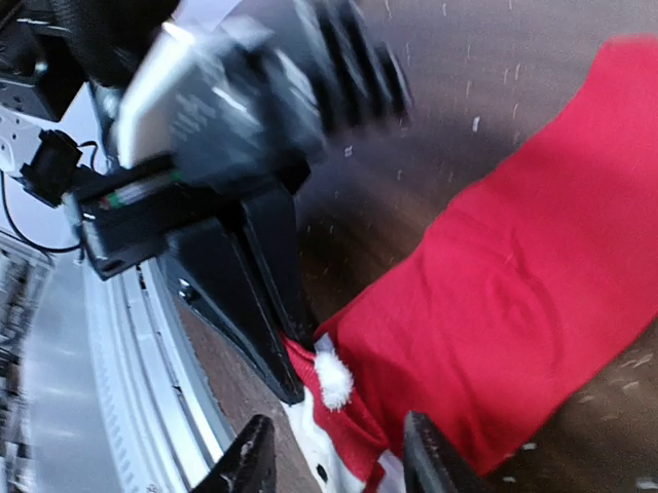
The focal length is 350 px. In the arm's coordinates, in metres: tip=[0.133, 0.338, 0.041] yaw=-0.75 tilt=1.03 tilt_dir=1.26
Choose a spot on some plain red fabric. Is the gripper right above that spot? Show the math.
Plain red fabric: pixel (526, 288)
Spot straight below the gripper: (363, 429)
Offset right in the picture ≈ 0.056 m
Offset up in the picture ≈ 0.040 m
Picture right, in the arm's axes = (cos(yaw), sin(yaw)) = (cos(-0.75), sin(-0.75)) = (0.732, -0.682)
Picture up, in the arm's axes = (-sin(yaw), cos(yaw)) = (0.682, 0.732)
Move = offset right · picture right + offset up · picture up = 0.056 · (0.732, -0.682) + 0.040 · (0.682, 0.732) = (0.068, -0.009) m
Target = tip + move = (0.133, 0.338) + (0.068, -0.009) = (0.201, 0.329) m
Distance to move = √(0.068² + (-0.009)²) = 0.069 m
Lined up (within 0.02 m)? 0.069 ≥ 0.02, so no
